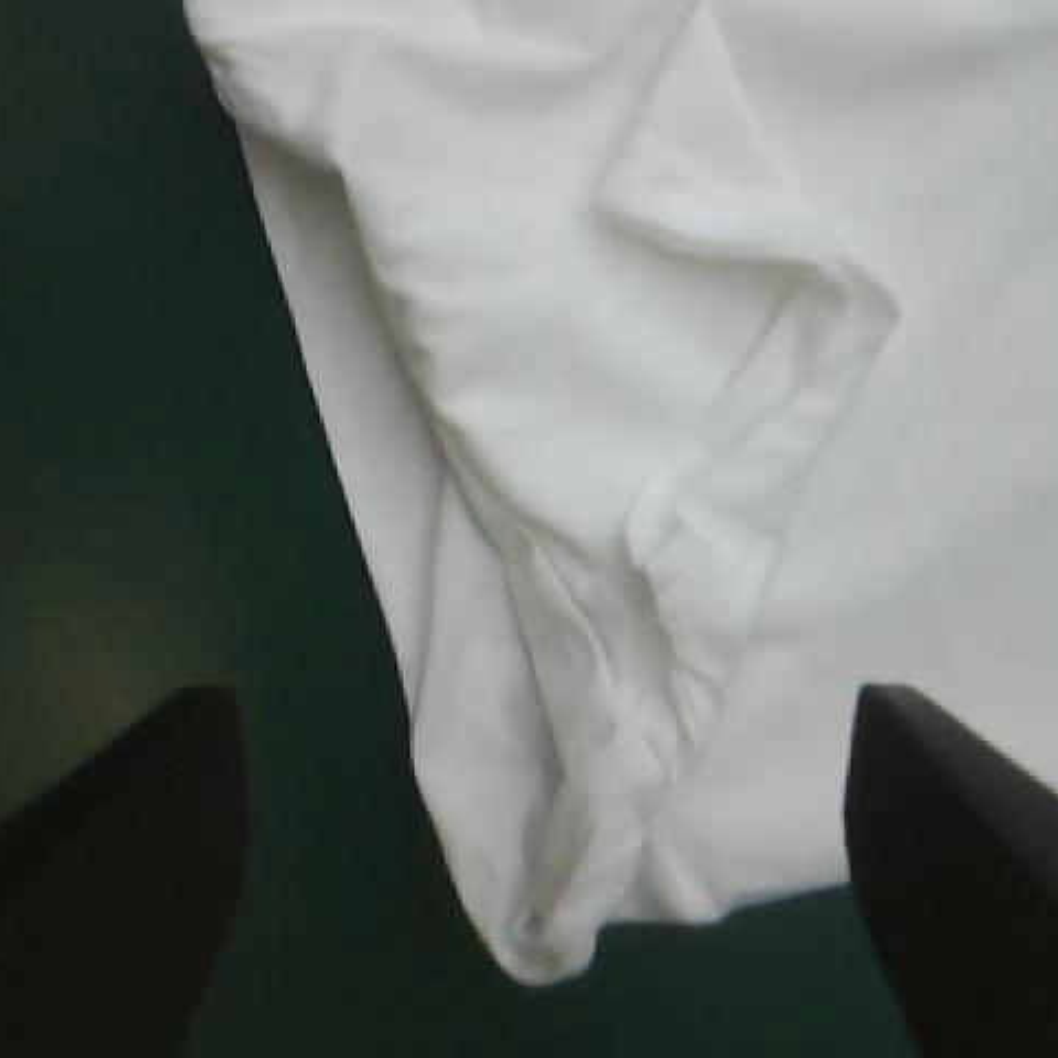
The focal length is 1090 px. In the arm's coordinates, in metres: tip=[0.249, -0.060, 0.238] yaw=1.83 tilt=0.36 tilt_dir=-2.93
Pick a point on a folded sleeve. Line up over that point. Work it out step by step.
Folded sleeve: at (730, 505)
Where the gripper would land: (539, 596)
Offset right in the picture ≈ 0.051 m
Offset up in the picture ≈ 0.023 m
Picture right, in the arm's axes = (cos(yaw), sin(yaw)) = (cos(1.83), sin(1.83)) = (-0.256, 0.967)
Picture up, in the arm's axes = (-sin(yaw), cos(yaw)) = (-0.967, -0.256)
Move = offset right × picture right + offset up × picture up = 0.051 × (-0.256, 0.967) + 0.023 × (-0.967, -0.256) = (-0.035, 0.043) m
Target = tip + move = (0.249, -0.060) + (-0.035, 0.043) = (0.214, -0.017) m
Distance to move = √((-0.035)² + 0.043²) = 0.055 m
Lined up to begin with (within 0.02 m)? 0.055 ≥ 0.02, so no
